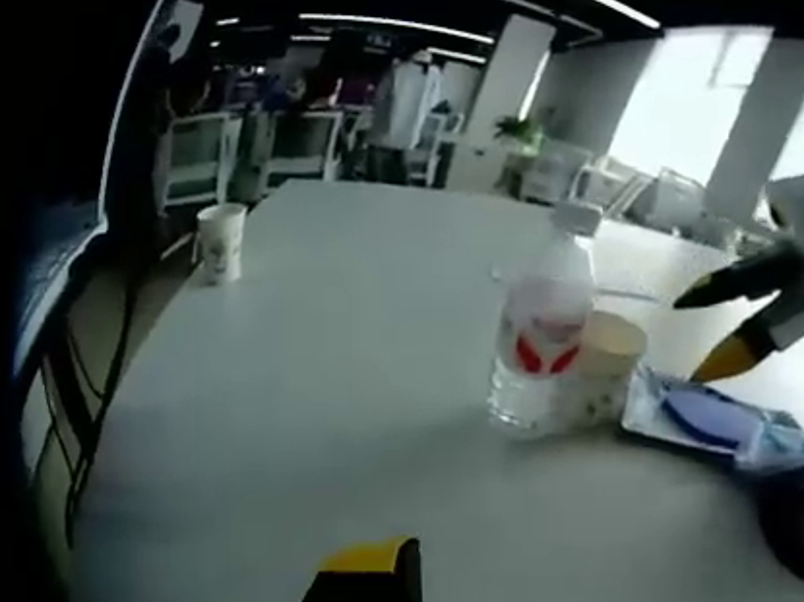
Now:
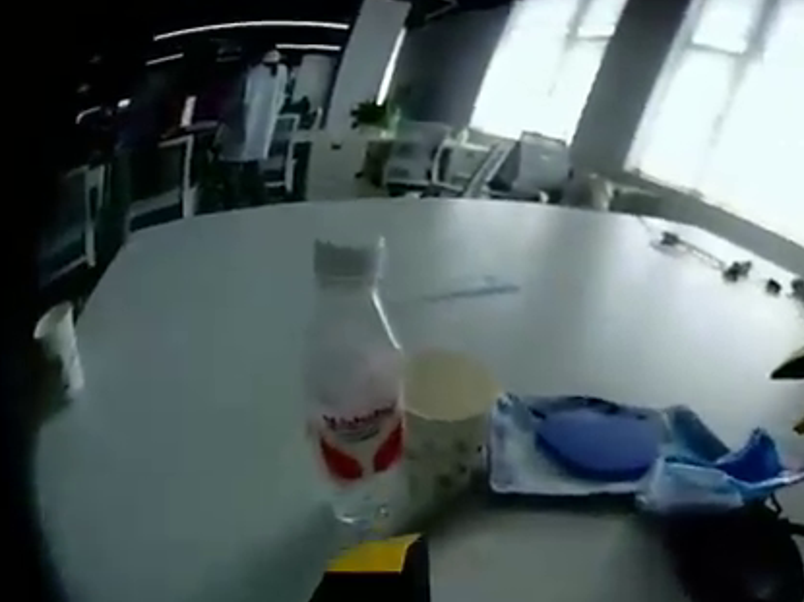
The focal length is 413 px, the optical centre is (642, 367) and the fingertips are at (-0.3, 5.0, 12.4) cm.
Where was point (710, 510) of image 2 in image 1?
[790, 466]
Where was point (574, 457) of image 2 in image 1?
[690, 421]
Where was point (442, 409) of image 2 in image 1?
[607, 349]
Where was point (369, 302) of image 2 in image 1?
[591, 249]
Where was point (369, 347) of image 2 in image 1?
[583, 279]
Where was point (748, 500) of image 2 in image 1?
out of view
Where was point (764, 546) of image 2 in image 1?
out of view
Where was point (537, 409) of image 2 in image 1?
[666, 383]
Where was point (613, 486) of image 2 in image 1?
[717, 448]
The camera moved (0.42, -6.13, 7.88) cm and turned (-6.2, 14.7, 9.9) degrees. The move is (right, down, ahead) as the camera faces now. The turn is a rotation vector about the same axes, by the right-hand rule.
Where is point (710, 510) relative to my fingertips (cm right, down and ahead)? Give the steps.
Same point in image 1: (790, 466)
Lens distortion: small
With the camera's turn undone = (790, 466) rotated by (6.2, -14.7, -9.9) degrees = (687, 399)
Disparity in y = 399 - 510 = -111 px
Pixels from centre = 399 - 367 = 32 px
Depth = (focal length * move down - pixels from centre * move ahead) / disparity = (413 * (-6.13) - 32 * 7.88) / (-111) = (-2531.69 - 252.16) / (-111) = -2783.85 / (-111) = 25.1 cm
Right of the camera: about 4.3 cm
Down from the camera: about 9.1 cm
Offset = (right, down, depth) - fingertips = (4.3, 9.1, 25.1) - (-0.3, 5.0, 12.4) = (4.6, 4.1, 12.7) cm
Would the fingertips close on that exact spot? no
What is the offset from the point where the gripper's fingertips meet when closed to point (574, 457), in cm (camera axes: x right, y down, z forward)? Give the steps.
Same point in image 1: (690, 421)
Lens distortion: small
With the camera's turn undone = (690, 421) rotated by (6.2, -14.7, -9.9) degrees = (589, 376)
Disparity in y = 376 - 457 = -81 px
Pixels from centre = 376 - 367 = 9 px
Depth = (focal length * move down - pixels from centre * move ahead) / disparity = (413 * (-6.13) - 9 * 7.88) / (-81) = (-2531.69 - 70.92) / (-81) = -2602.61 / (-81) = 32.1 cm
Right of the camera: about -5.5 cm
Down from the camera: about 7.2 cm
Offset = (right, down, depth) - fingertips = (-5.5, 7.2, 32.1) - (-0.3, 5.0, 12.4) = (-5.2, 2.2, 19.7) cm
Would the fingertips close on that exact spot? no
